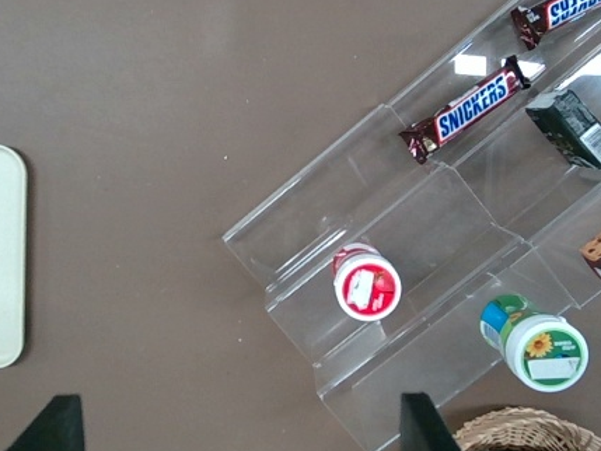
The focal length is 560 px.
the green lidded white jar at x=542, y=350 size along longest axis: 8 cm
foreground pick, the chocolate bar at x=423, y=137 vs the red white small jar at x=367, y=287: the red white small jar
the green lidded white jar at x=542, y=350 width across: 5 cm
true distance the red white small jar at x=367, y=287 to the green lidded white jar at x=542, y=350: 12 cm
